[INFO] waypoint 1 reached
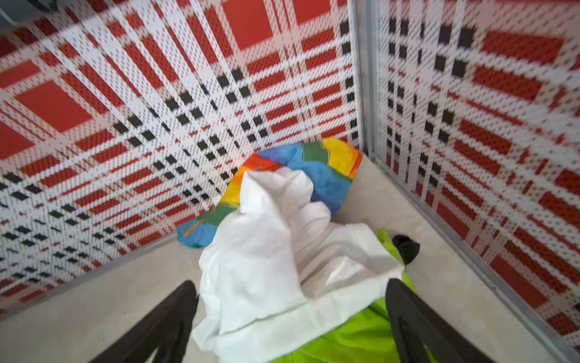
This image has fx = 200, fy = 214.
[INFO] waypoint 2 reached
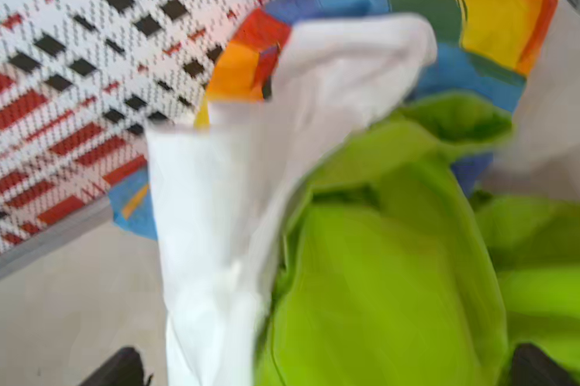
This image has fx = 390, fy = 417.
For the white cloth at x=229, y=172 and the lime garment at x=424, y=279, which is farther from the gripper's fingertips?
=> The white cloth.
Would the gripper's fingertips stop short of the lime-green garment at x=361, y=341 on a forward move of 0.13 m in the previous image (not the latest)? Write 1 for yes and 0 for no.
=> 0
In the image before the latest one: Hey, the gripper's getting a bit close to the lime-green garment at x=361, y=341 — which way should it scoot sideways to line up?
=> Right.
